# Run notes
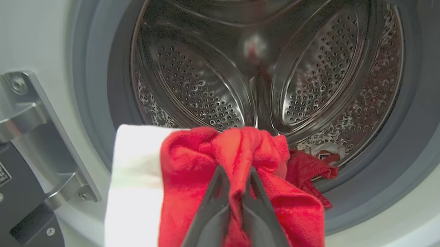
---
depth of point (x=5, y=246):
161 millimetres.
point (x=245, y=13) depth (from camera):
448 millimetres.
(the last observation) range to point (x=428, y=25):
156 millimetres.
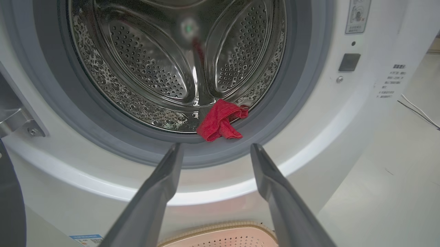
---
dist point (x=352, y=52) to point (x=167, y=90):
499 millimetres.
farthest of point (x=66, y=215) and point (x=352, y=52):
Point (x=66, y=215).
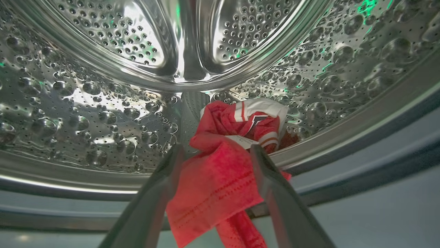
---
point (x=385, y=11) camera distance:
195 millimetres.
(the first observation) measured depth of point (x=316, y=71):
515 millimetres.
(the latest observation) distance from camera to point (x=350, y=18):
231 millimetres.
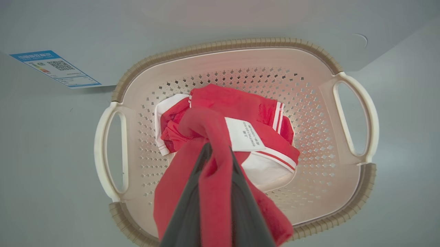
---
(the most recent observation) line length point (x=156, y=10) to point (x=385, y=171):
562 millimetres.
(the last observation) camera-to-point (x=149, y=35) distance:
197 millimetres.
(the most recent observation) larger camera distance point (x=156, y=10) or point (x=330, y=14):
Point (x=330, y=14).
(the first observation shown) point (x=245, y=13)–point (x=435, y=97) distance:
360 millimetres.
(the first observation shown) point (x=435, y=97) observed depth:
167 millimetres.
